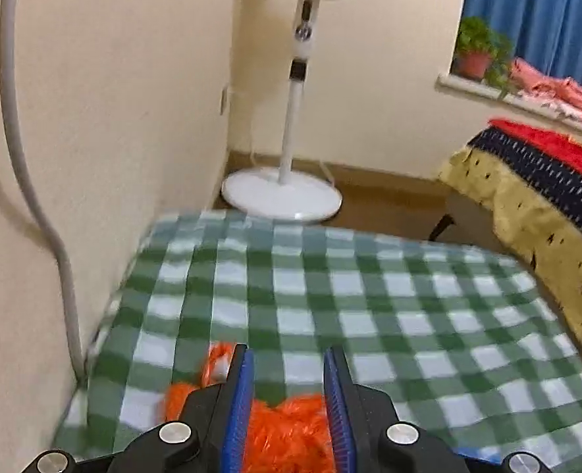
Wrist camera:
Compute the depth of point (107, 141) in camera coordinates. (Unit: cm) 29.7
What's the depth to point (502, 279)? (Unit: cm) 45.6
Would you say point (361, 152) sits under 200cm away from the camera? Yes
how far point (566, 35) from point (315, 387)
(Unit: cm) 255.0
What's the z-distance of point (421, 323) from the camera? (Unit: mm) 383
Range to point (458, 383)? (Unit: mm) 312
